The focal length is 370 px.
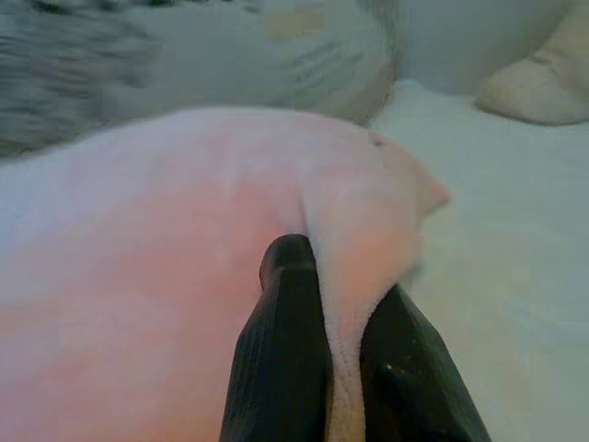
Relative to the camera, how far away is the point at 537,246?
1.454ft

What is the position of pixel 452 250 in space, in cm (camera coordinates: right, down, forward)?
(18.5, 3.9, 43.5)

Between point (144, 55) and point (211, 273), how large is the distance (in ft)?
0.98

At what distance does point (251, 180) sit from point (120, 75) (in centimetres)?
25.3

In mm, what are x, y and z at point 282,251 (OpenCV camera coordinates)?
(-2, 7, 79)

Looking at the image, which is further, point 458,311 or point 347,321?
point 458,311

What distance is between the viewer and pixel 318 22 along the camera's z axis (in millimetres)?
563

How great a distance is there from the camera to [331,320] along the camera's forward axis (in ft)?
0.21

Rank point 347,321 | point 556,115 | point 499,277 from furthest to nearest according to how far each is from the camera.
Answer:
1. point 556,115
2. point 499,277
3. point 347,321

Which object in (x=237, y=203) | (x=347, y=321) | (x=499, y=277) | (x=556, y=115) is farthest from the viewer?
(x=556, y=115)

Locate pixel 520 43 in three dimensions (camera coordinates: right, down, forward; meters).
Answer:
(0.517, -0.394, 0.849)

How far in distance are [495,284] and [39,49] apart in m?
0.46

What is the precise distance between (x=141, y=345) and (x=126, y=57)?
0.996 feet

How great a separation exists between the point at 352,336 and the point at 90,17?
34.1 cm

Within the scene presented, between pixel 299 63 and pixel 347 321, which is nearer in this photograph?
pixel 347 321

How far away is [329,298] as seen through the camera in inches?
2.60

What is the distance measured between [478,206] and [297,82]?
300 mm

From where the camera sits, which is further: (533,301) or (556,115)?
(556,115)

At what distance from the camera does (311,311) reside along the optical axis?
0.06 metres

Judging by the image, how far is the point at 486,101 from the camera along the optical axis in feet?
2.69

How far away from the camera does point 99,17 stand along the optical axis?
30.2cm

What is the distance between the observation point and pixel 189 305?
10.3 cm

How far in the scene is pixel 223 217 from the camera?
0.12 meters
